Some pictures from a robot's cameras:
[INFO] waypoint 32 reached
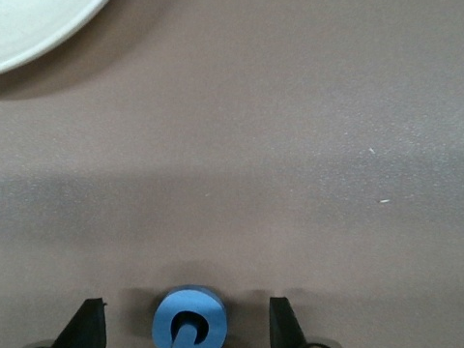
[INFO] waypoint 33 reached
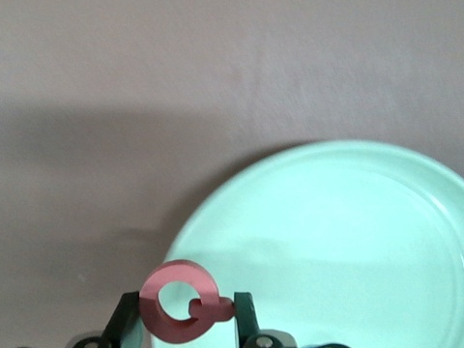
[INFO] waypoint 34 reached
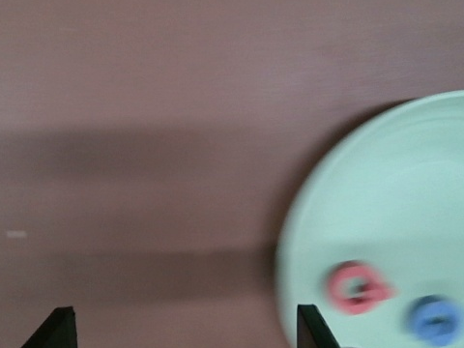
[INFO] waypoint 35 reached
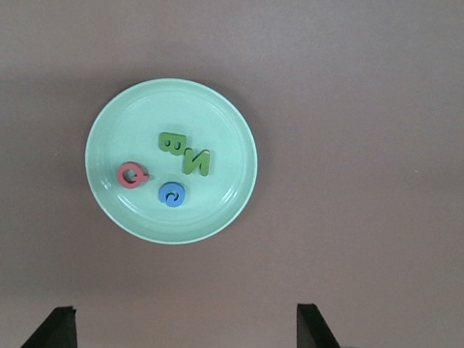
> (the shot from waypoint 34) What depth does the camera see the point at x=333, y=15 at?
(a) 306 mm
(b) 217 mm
b
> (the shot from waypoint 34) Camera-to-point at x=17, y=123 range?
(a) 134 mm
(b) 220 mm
b
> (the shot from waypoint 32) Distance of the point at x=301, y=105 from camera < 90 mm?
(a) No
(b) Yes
a
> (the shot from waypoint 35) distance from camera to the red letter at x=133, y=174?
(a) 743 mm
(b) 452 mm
b
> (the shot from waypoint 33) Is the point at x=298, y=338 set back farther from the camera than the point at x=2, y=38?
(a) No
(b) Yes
b
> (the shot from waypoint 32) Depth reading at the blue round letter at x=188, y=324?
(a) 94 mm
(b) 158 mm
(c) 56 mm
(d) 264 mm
b
